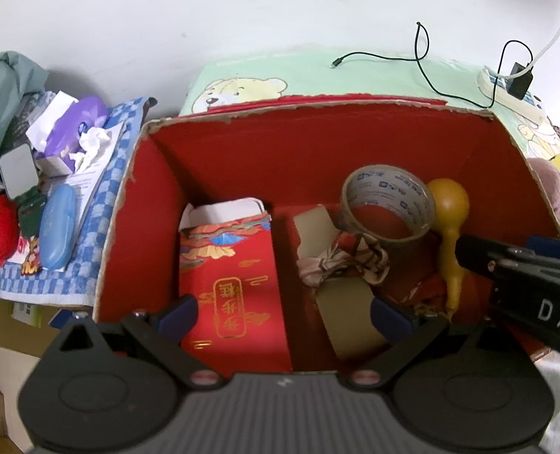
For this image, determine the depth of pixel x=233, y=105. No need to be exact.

7 inches

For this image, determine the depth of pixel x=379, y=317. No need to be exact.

5 inches

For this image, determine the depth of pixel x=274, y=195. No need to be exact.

10 inches

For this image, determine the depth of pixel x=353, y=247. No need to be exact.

7 inches

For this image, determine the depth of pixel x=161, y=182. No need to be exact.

8 inches

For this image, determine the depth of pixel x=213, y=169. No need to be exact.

9 inches

